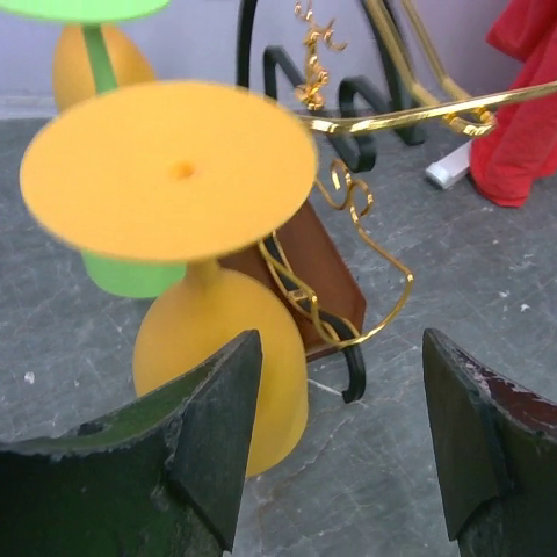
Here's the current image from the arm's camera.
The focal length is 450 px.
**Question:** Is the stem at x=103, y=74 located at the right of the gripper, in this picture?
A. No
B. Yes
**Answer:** A.

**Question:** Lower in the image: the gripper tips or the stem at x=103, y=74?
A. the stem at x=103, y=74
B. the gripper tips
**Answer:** B.

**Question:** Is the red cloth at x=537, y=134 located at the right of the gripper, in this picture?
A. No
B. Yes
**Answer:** B.

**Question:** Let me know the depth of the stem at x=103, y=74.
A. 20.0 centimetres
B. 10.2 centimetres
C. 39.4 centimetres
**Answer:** A.

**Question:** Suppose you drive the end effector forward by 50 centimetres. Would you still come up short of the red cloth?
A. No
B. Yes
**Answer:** A.

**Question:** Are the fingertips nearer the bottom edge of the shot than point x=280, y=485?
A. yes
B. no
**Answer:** B.

